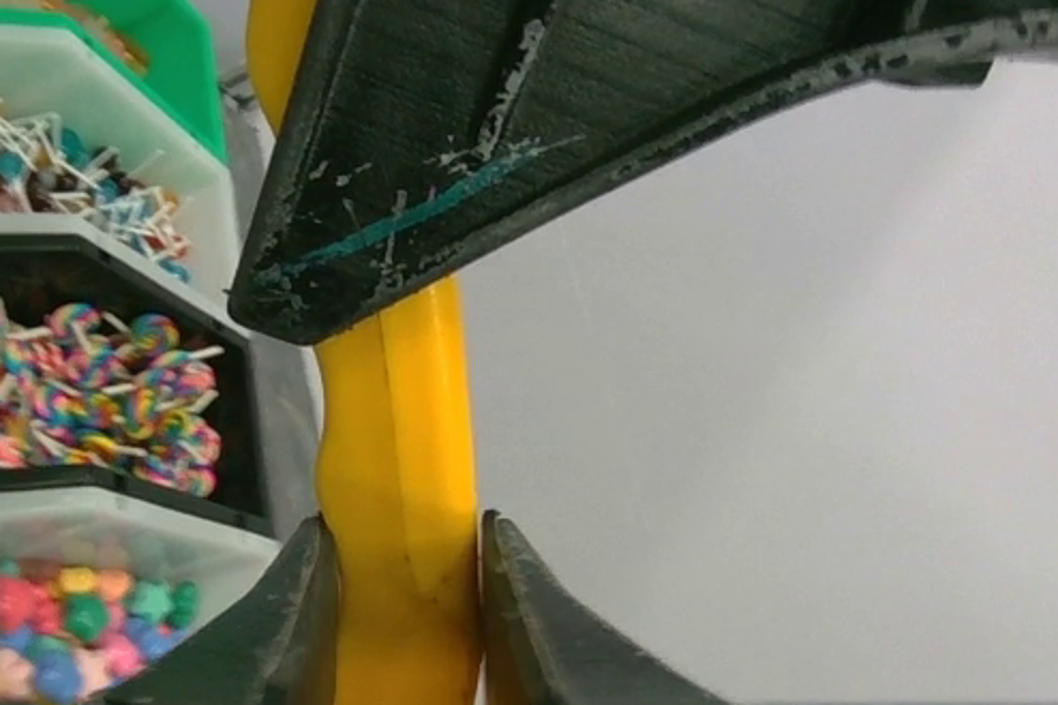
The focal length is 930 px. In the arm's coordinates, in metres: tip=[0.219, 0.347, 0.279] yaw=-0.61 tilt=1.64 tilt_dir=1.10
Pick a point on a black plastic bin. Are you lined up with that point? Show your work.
Black plastic bin: pixel (46, 273)
Where the gripper would land if lowered vertically: left of the image
Offset right in the image ~ 0.030 m
Offset up in the image ~ 0.263 m
Image right, in the arm's axes = (cos(yaw), sin(yaw)) = (cos(-0.61), sin(-0.61)) = (0.820, -0.573)
Image up, in the arm's axes = (-sin(yaw), cos(yaw)) = (0.573, 0.820)
Move = offset right * image right + offset up * image up = 0.030 * (0.820, -0.573) + 0.263 * (0.573, 0.820) = (0.175, 0.198) m
Goal = tip + move = (0.219, 0.347) + (0.175, 0.198) = (0.394, 0.545) m
Length of the move = sqrt(0.175**2 + 0.198**2) = 0.264 m
Lined up (within 0.02 m)? 0.264 >= 0.02, so no
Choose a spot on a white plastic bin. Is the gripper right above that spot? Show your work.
White plastic bin: pixel (28, 65)
Where the gripper would land if lowered vertically: left of the image
Offset right in the image ~ -0.033 m (as if seen from straight overhead; perspective puts the point's pixel right of the landing spot)
Offset up in the image ~ 0.363 m
Image right, in the arm's axes = (cos(yaw), sin(yaw)) = (cos(-0.61), sin(-0.61)) = (0.820, -0.573)
Image up, in the arm's axes = (-sin(yaw), cos(yaw)) = (0.573, 0.820)
Move = offset right * image right + offset up * image up = -0.033 * (0.820, -0.573) + 0.363 * (0.573, 0.820) = (0.181, 0.317) m
Goal = tip + move = (0.219, 0.347) + (0.181, 0.317) = (0.400, 0.664) m
Length of the move = sqrt(0.181**2 + 0.317**2) = 0.365 m
Lined up (within 0.02 m)? 0.365 >= 0.02, so no
